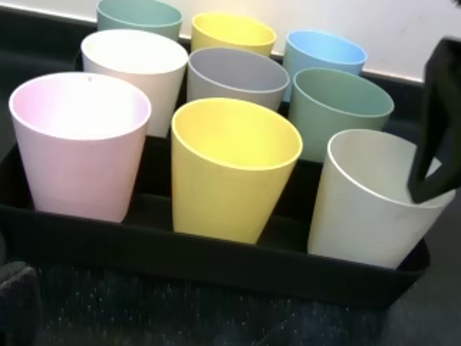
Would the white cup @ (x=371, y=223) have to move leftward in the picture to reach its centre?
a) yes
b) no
a) yes

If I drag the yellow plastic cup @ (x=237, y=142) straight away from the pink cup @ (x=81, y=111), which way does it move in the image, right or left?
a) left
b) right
b) right

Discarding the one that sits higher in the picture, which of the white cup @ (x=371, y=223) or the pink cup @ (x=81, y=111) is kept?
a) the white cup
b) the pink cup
a) the white cup

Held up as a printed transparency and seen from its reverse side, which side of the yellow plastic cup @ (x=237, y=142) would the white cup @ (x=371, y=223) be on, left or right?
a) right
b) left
b) left

